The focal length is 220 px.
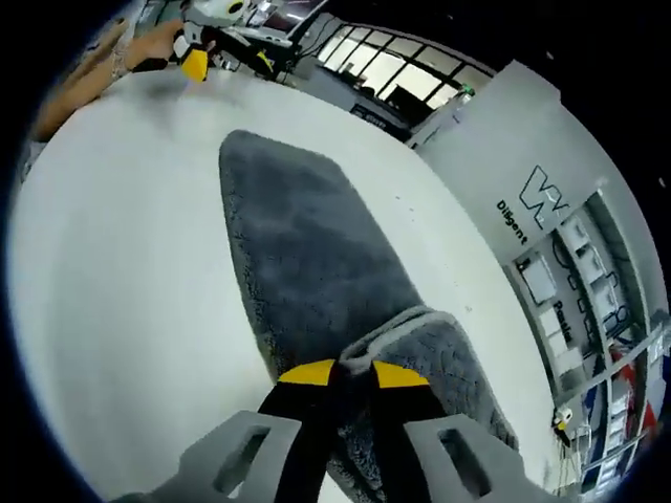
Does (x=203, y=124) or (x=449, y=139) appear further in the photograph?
(x=449, y=139)

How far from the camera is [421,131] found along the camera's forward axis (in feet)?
6.885

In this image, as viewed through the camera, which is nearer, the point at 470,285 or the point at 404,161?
the point at 470,285

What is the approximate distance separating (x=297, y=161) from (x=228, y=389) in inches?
9.62

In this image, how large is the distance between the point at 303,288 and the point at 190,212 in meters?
0.105

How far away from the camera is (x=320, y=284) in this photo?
164 millimetres

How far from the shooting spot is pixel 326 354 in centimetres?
13.3

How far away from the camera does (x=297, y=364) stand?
118 mm

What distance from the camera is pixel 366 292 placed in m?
0.188

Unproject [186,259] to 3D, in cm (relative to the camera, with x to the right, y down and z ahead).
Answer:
(-10.4, -0.1, 11.6)

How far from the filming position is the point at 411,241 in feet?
1.034

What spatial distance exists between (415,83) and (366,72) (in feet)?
4.717

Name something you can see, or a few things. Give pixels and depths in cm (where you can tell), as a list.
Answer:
- dark grey plush towel (315, 262): 17.4 cm
- white tabletop (115, 272)

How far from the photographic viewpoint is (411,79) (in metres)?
2.945

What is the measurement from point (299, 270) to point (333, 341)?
0.185ft

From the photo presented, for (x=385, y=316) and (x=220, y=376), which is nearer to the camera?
(x=220, y=376)

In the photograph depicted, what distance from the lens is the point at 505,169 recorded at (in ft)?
6.084

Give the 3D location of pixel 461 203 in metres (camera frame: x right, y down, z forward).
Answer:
(1.341, -0.670, 2.298)
